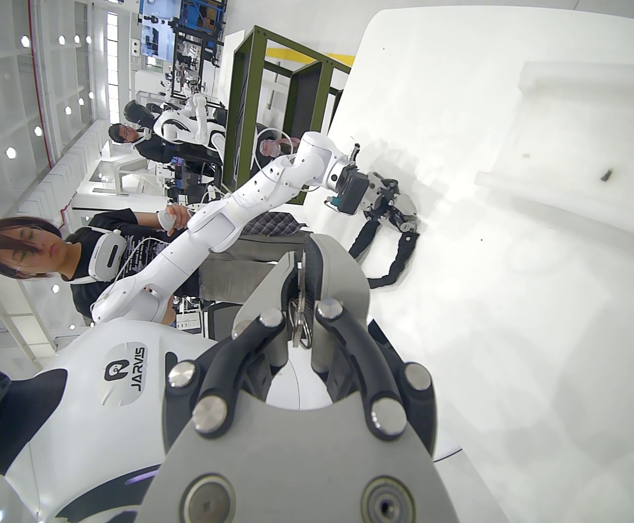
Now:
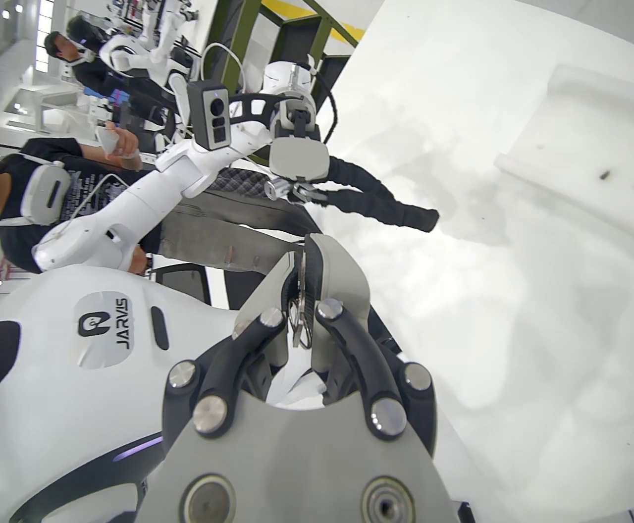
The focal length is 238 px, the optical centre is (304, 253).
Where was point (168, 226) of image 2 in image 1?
[204, 272]
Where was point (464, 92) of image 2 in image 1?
[442, 113]
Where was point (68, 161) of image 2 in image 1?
[124, 229]
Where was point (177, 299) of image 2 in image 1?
[191, 343]
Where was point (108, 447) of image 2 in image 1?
[118, 471]
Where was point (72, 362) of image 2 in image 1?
[98, 401]
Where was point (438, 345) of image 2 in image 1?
[450, 384]
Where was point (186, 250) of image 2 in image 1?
[222, 291]
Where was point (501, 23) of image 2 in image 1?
[466, 34]
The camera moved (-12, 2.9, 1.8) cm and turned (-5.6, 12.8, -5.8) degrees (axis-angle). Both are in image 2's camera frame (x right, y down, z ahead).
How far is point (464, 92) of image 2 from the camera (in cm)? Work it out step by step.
Same point in image 1: (442, 113)
Lens distortion: too large to triangulate
Depth by eye ~ 41.6 cm
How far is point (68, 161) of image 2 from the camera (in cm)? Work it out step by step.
Same point in image 1: (124, 229)
Lens distortion: too large to triangulate
Depth by eye ~ 61.1 cm
